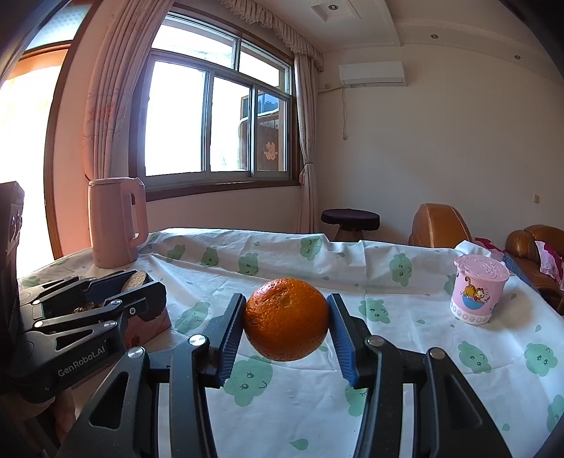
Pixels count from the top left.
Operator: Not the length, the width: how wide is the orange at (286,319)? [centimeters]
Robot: 4.3 centimeters
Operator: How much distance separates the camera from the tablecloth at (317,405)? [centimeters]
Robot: 15.0 centimeters
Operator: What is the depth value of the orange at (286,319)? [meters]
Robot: 0.095 meters
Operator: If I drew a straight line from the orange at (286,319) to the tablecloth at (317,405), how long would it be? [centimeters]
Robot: 12.5 centimeters
